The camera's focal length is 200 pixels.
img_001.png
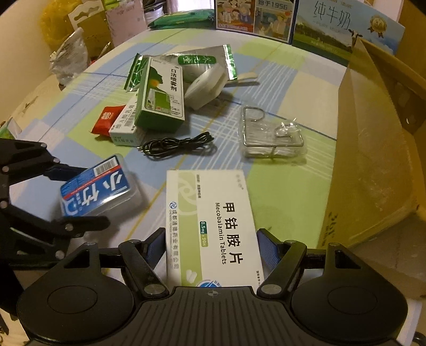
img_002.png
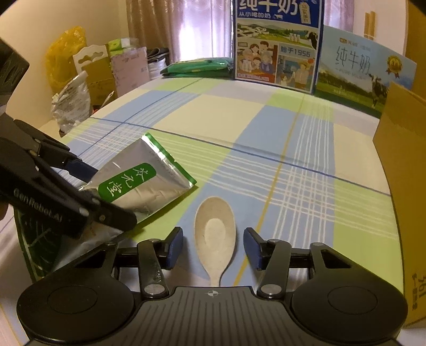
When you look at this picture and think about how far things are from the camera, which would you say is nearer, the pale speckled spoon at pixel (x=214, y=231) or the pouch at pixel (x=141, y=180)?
The pale speckled spoon.

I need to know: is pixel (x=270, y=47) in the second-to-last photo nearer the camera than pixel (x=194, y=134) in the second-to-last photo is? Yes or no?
No.

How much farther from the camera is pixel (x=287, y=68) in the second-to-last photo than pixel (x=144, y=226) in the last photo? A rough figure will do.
0.16 m.

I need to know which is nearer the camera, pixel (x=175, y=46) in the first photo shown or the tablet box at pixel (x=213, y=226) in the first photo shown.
The tablet box at pixel (x=213, y=226) in the first photo shown.

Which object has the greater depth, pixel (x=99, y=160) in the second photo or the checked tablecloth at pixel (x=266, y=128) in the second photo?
The checked tablecloth at pixel (x=266, y=128) in the second photo.

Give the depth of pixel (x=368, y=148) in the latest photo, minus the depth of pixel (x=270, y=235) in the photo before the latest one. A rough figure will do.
0.15 m.

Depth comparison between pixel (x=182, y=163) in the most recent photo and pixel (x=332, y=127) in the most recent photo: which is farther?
Pixel (x=332, y=127) in the most recent photo.

